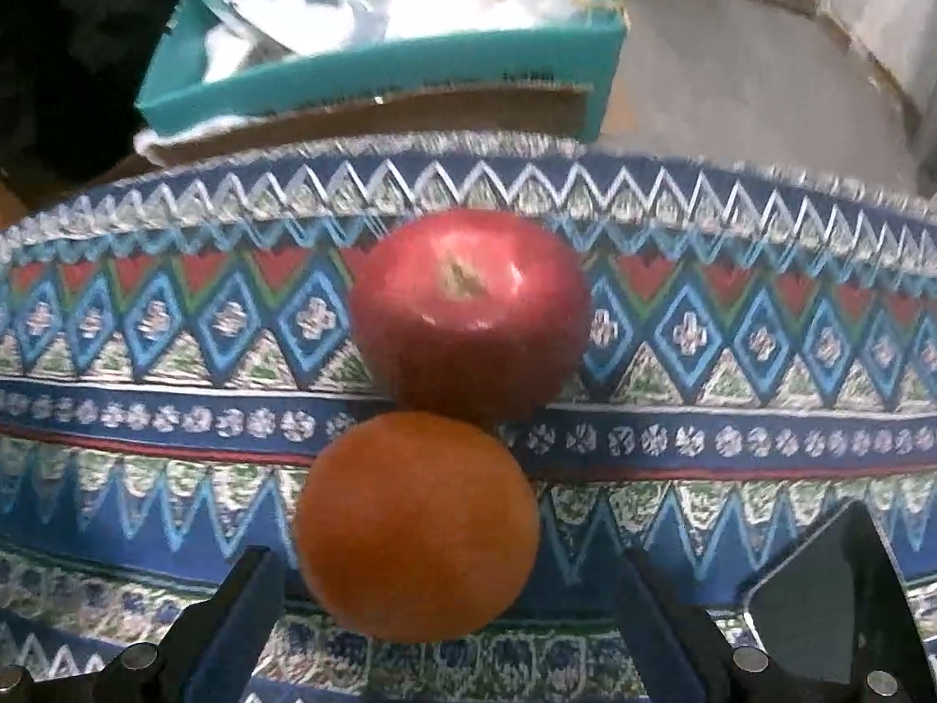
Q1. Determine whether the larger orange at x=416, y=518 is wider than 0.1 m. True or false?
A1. False

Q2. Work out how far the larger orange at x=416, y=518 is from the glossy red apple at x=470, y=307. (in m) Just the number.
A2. 0.054

